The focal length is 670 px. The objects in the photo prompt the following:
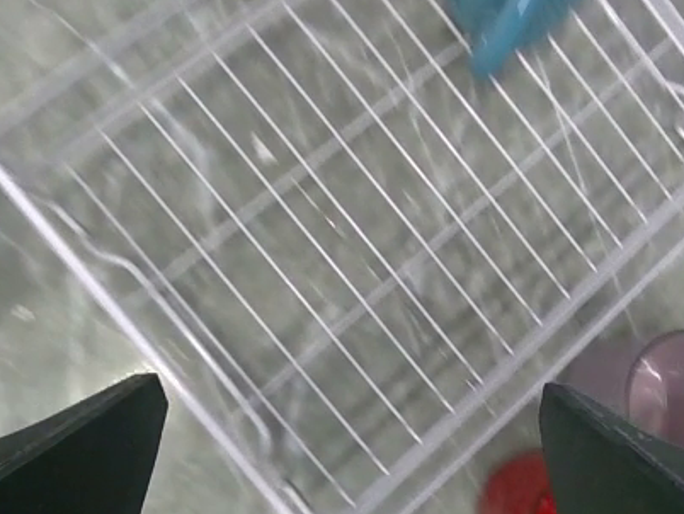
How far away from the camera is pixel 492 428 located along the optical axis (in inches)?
15.70

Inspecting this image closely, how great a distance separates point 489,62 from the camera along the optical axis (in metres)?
0.39

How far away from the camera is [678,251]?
18.36 inches

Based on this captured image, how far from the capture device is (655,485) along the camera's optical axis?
0.08m

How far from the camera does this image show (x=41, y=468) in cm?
9.6

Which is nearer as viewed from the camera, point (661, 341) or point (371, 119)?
point (661, 341)

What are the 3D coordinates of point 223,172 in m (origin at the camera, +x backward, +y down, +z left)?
(-0.438, -0.053, 0.075)

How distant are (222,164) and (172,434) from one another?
17.3 cm

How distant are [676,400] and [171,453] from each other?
0.34 m

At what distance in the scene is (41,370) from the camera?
15.73 inches

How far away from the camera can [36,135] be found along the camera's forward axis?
16.65 inches

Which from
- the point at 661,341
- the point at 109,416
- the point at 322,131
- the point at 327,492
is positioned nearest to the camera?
the point at 109,416

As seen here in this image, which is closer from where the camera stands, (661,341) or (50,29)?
(661,341)

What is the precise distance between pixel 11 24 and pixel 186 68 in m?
0.11

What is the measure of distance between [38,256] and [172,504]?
0.560 ft

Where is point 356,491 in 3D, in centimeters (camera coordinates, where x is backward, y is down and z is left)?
(-41.7, 15.0, -0.9)

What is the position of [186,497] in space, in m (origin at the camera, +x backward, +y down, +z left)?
(-0.400, 0.147, 0.095)

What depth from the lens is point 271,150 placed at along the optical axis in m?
0.45

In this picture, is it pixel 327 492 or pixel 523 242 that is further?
pixel 523 242

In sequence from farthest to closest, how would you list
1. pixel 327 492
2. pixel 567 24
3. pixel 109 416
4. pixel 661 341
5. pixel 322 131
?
pixel 567 24 > pixel 322 131 > pixel 327 492 > pixel 661 341 > pixel 109 416

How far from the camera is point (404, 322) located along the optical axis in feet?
1.45

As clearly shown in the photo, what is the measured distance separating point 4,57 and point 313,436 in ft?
0.99

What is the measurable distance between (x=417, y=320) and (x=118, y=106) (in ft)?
0.77
